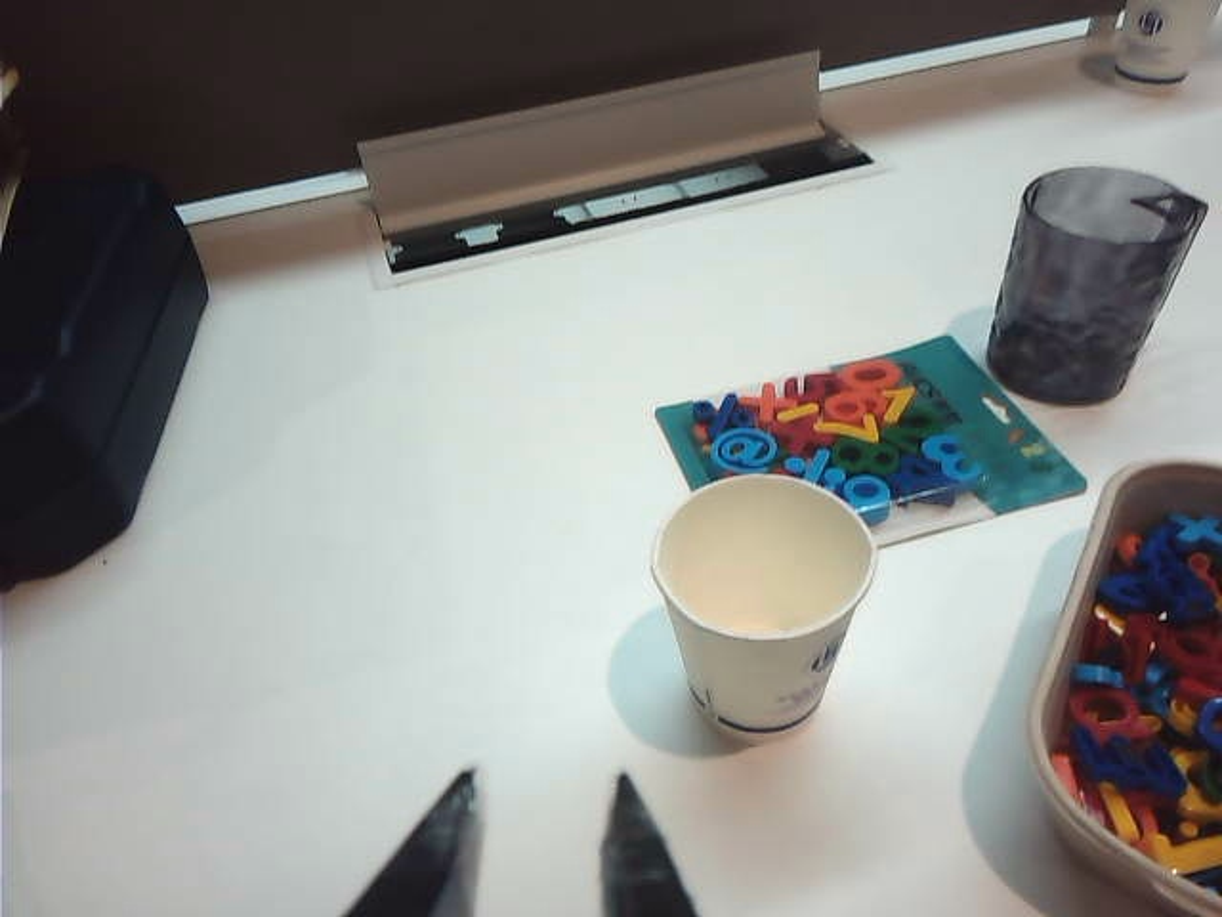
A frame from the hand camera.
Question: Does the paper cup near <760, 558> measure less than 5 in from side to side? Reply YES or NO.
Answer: YES

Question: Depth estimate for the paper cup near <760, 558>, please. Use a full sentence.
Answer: The paper cup near <760, 558> has a depth from the camera of 341 mm.

